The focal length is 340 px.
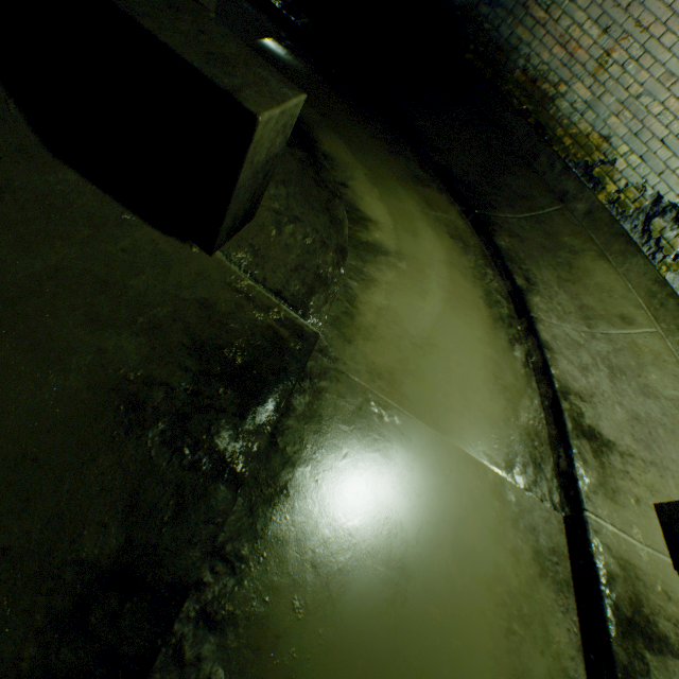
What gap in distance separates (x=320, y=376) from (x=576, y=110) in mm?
4486

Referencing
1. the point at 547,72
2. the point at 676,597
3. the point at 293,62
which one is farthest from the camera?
the point at 547,72

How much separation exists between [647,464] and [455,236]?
216 cm

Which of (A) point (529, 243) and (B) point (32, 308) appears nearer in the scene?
(B) point (32, 308)

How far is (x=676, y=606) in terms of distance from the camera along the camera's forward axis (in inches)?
65.2

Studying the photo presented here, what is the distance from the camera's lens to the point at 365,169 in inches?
110

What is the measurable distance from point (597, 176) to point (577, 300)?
5.53ft

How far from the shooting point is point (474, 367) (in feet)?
6.97

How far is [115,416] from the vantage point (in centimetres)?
88

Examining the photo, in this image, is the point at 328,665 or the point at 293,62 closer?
the point at 328,665

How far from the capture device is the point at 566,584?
62.7 inches

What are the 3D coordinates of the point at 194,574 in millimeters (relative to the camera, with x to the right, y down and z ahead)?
(-351, 569, 823)

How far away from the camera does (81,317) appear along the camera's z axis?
92 cm

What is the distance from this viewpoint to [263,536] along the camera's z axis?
3.45 feet

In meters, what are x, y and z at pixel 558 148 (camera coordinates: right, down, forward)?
(2.58, -2.25, 4.00)

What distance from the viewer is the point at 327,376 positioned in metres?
1.50

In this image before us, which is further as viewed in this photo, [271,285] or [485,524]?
[485,524]

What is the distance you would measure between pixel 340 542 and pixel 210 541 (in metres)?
0.47

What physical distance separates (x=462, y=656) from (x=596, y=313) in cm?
306

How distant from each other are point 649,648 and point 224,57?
2752 mm

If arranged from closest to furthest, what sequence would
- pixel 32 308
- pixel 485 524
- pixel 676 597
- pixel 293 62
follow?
1. pixel 32 308
2. pixel 485 524
3. pixel 676 597
4. pixel 293 62

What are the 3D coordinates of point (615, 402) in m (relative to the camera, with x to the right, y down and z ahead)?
(2.04, 0.46, 2.50)

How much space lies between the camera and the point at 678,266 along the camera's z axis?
10.5ft
